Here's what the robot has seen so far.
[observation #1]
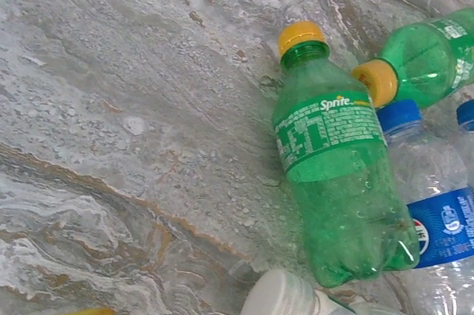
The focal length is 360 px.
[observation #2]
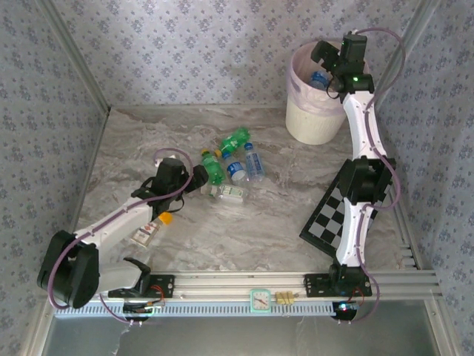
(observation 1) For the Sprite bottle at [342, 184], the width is 2 in.
